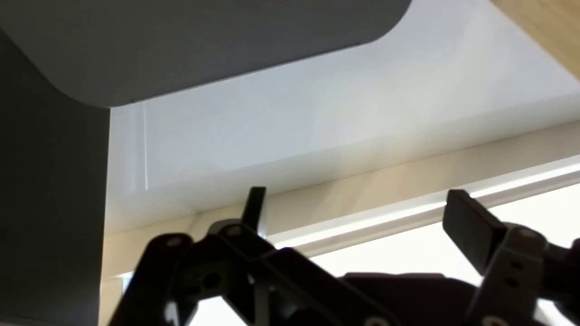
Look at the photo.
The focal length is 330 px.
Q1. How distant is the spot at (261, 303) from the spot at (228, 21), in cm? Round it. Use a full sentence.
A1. A straight line from the spot at (228, 21) to the spot at (261, 303) would be 19 centimeters long.

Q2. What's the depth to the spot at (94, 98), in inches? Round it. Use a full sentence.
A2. The distance from the camera to the spot at (94, 98) is 9 inches.

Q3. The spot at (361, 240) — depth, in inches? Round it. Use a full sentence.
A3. The depth of the spot at (361, 240) is 34 inches.

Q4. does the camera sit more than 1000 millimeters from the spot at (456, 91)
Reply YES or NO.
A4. NO

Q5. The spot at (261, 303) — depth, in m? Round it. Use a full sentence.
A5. The spot at (261, 303) is at a depth of 0.10 meters.

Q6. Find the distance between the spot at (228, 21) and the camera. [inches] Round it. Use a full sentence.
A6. Relative to the camera, the spot at (228, 21) sits at a depth of 9 inches.

